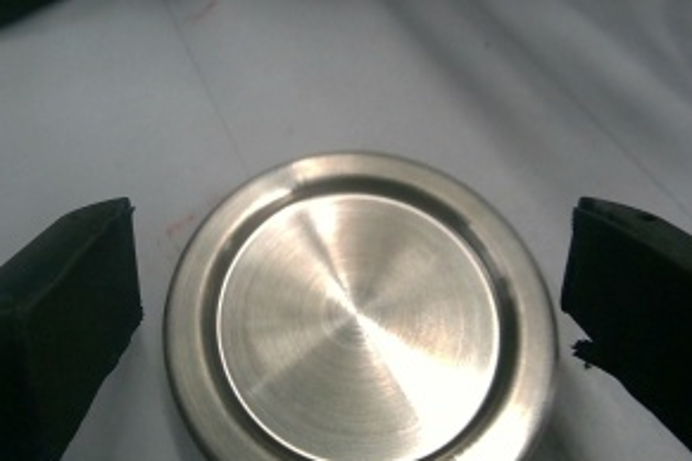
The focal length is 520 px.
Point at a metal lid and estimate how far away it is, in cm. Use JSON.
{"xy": [362, 343], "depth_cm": 9.3}
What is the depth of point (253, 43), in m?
0.159
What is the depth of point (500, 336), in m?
0.093
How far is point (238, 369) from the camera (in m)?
0.092
